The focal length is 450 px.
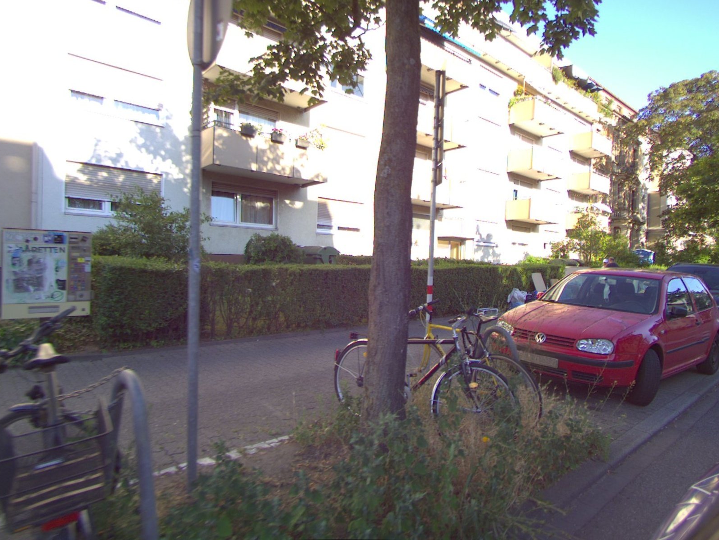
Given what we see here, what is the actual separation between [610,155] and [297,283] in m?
37.2

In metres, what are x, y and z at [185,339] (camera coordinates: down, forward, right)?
(0.97, 6.44, -2.54)

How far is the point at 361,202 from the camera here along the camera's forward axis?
18569 millimetres

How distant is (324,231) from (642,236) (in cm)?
3794

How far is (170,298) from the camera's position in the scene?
6033 mm

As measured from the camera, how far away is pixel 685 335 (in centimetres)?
547

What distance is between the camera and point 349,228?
18622 millimetres

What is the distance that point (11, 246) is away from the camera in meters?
5.05

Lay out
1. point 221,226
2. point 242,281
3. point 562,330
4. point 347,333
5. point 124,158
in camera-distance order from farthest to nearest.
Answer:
1. point 221,226
2. point 124,158
3. point 347,333
4. point 242,281
5. point 562,330

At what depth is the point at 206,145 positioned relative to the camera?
254 cm

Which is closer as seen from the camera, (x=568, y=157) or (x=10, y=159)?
(x=10, y=159)

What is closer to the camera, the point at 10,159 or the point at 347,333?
the point at 347,333

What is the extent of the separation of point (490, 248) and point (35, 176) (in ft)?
68.9

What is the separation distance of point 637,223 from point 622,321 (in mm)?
38614

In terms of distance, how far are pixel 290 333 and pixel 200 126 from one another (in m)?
5.33

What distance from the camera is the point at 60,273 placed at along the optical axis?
213 inches

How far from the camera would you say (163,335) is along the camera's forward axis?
635 centimetres

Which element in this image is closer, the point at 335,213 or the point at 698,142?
the point at 335,213

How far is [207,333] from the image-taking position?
6.94m

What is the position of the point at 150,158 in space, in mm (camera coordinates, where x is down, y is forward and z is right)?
(-3129, 12820, -6117)

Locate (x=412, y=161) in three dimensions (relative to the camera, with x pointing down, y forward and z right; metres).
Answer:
(-0.74, 3.17, 0.37)

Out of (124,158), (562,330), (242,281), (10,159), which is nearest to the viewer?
(562,330)

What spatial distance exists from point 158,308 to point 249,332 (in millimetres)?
1627
